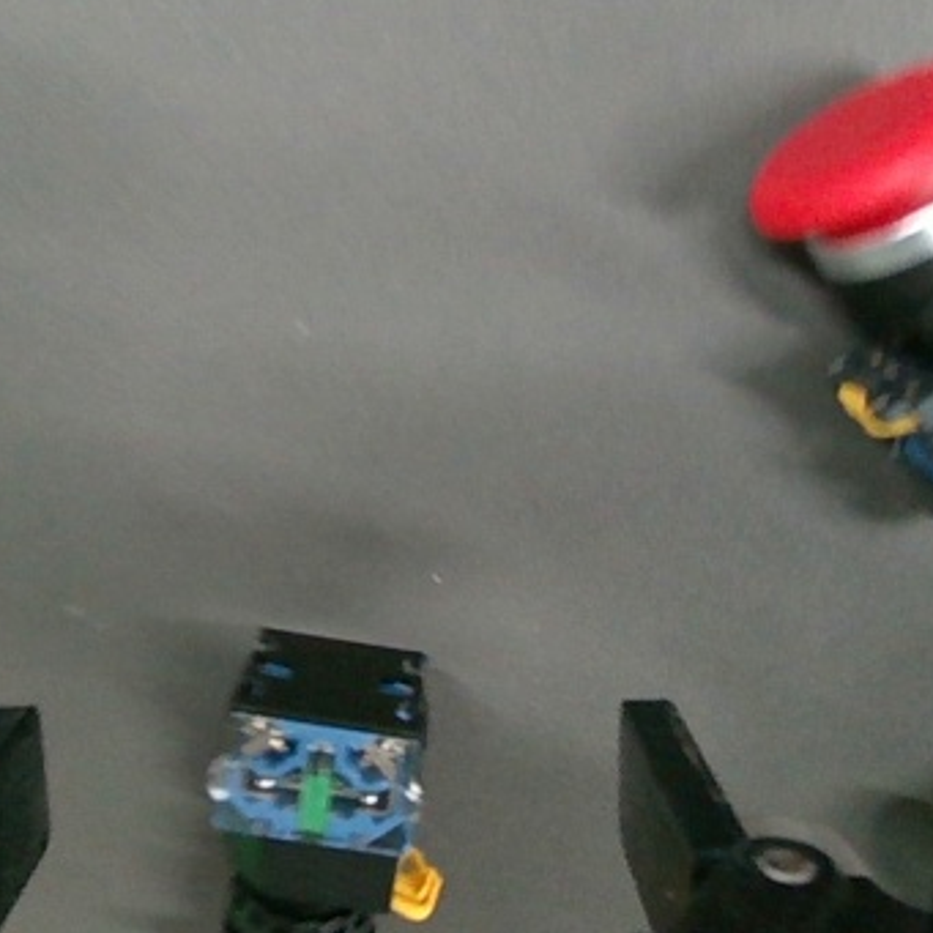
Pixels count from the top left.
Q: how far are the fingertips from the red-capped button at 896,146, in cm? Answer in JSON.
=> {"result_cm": 12.3}
